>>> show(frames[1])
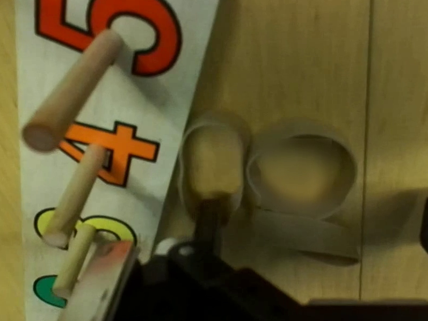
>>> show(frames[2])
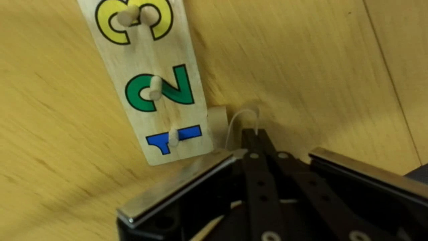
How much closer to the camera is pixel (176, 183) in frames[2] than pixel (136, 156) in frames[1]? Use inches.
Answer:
1.6 in
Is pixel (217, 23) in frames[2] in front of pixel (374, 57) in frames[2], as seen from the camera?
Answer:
yep
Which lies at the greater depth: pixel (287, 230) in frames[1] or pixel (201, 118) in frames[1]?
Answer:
pixel (287, 230) in frames[1]
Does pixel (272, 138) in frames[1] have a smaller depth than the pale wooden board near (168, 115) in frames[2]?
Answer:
yep
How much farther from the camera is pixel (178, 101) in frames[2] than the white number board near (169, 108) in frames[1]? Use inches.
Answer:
1.3 in
